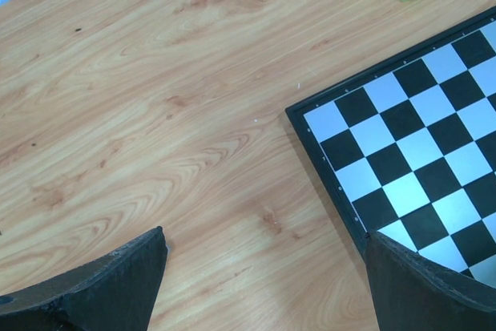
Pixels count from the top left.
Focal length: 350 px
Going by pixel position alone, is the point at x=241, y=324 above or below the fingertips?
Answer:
Below
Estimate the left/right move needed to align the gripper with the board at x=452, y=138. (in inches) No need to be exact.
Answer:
Right: 8 inches
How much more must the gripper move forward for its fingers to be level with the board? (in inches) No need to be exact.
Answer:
8 inches
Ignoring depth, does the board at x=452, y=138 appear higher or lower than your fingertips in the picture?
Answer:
Higher
